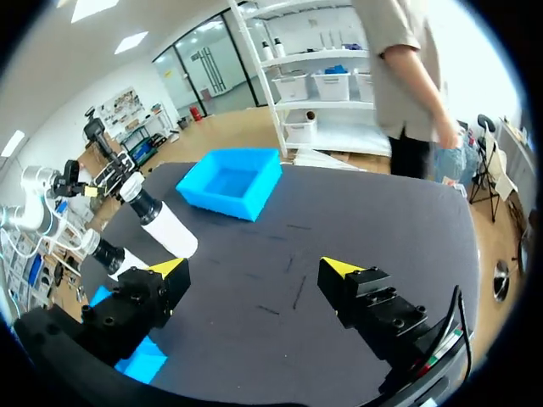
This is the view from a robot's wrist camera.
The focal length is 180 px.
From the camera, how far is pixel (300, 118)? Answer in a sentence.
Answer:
As far as I can tell, pixel (300, 118) is 1.608 meters from the camera.
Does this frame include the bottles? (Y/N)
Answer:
Y
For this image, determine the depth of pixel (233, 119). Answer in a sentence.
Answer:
Relative to the camera, pixel (233, 119) sits at a depth of 3.264 meters.
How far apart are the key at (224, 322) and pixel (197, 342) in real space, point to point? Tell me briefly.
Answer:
There isn't a key in this view.
